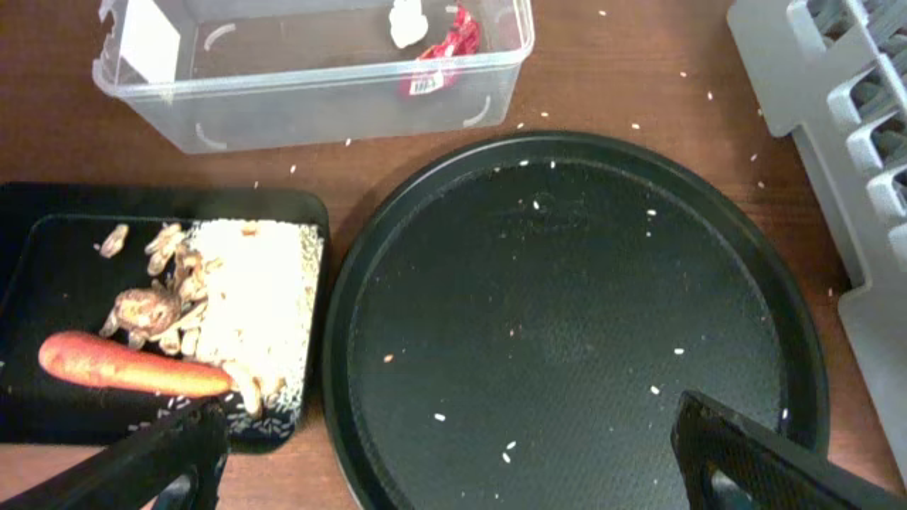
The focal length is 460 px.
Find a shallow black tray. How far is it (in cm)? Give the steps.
Pixel: (530, 305)
Edges: (328, 320), (809, 320)
Span in pixels = 809 - 328 = 481 px
Physical span ≈ 36.1 cm
Distance = focal length × physical span / span in pixels = 460 × 36.1 / 481 = 34.5 cm
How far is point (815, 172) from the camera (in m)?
0.390
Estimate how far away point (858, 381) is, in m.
0.348
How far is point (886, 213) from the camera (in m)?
0.329
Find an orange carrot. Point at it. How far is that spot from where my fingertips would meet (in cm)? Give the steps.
Where the fingertips would meet: at (450, 418), depth ≈ 9.5 cm
Orange carrot: at (80, 359), depth ≈ 31.1 cm
Ahead = object depth - fingertip depth = 31.1 - 9.5 = 21.6 cm
Right of the fingertips ≈ -25.5 cm
Down from the fingertips ≈ 3.7 cm
Straight-line distance = √(ahead² + right² + down²) = √(21.6² + (-25.5)² + 3.7²) = 33.6 cm
